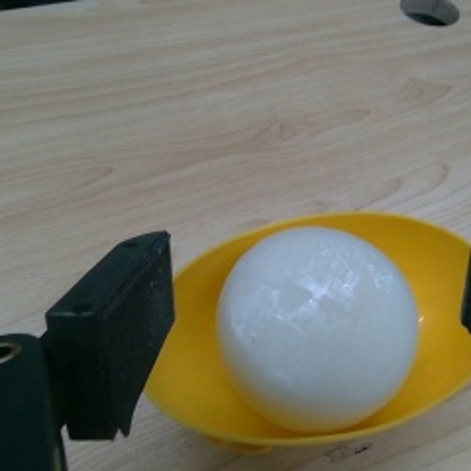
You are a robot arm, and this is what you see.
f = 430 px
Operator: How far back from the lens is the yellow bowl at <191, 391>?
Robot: The yellow bowl at <191, 391> sits about 14.1 cm away.
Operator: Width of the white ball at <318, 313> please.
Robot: Somewhere near 6.2 cm.
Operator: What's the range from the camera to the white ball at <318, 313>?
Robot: The camera is 13.0 cm from the white ball at <318, 313>.
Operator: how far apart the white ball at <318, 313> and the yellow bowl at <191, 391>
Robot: That's roughly 5.1 cm.
